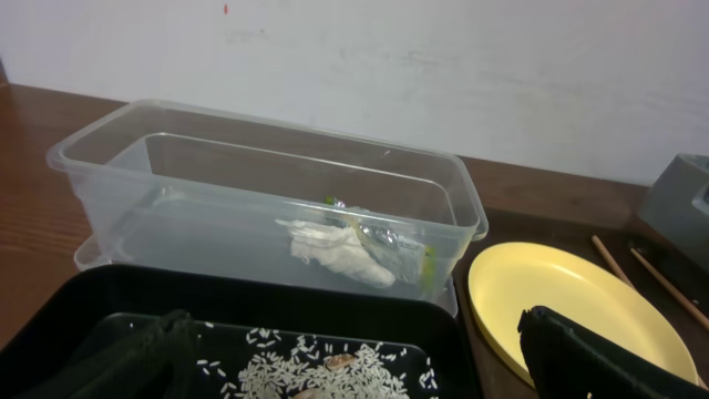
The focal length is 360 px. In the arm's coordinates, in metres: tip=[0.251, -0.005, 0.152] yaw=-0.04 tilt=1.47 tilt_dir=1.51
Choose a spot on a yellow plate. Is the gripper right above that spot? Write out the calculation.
Yellow plate: at (525, 275)
Where the gripper would land: below the image
Error right in the image ≈ 0.204 m
Error up in the image ≈ 0.207 m
Image right, in the arm's axes = (cos(yaw), sin(yaw)) = (cos(-0.04), sin(-0.04)) = (0.999, -0.040)
Image up, in the arm's axes = (-sin(yaw), cos(yaw)) = (0.040, 0.999)
Move = error right · image right + error up · image up = 0.204 · (0.999, -0.040) + 0.207 · (0.040, 0.999) = (0.212, 0.199) m
New position = tip + move = (0.251, -0.005) + (0.212, 0.199) = (0.463, 0.194) m
Distance to move = √(0.212² + 0.199²) = 0.291 m
Lined up (within 0.02 m)? 0.291 ≥ 0.02, so no
